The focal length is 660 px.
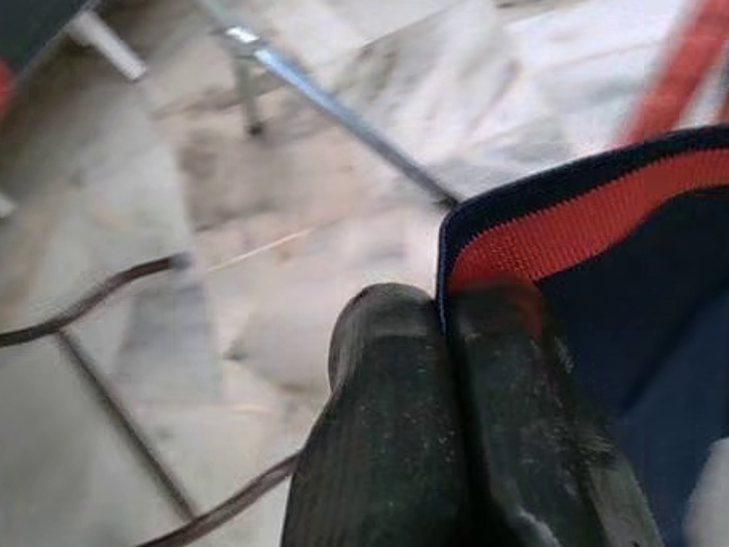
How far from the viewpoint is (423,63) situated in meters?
1.087

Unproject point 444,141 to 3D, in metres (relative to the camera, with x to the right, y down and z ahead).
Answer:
(0.126, -0.205, 1.001)

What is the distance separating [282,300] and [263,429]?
0.195m

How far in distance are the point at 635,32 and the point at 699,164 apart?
98.2 centimetres

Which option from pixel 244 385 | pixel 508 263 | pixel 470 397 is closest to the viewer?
pixel 470 397

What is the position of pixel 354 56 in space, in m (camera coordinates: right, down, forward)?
(-0.016, -0.391, 1.165)

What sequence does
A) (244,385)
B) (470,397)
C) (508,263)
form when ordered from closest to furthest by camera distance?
1. (470,397)
2. (508,263)
3. (244,385)

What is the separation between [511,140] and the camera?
3.127ft

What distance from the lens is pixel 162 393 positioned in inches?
39.68

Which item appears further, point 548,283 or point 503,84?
point 503,84

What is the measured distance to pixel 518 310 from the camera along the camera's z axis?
74 mm

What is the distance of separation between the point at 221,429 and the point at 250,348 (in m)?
0.122

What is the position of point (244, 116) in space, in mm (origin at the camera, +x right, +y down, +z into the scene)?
(-223, -293, 1215)

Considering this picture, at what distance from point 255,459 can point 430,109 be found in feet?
1.959

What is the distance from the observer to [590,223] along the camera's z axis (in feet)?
0.302

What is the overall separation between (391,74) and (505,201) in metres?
1.078

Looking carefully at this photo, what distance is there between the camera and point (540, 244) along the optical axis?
90 mm

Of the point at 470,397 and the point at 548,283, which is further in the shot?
the point at 548,283

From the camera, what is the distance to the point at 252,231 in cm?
108.0

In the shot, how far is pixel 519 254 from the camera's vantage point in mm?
89

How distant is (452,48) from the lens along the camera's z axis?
1.076m

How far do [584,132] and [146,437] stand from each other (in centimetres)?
78.5

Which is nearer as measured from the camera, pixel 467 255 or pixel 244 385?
pixel 467 255
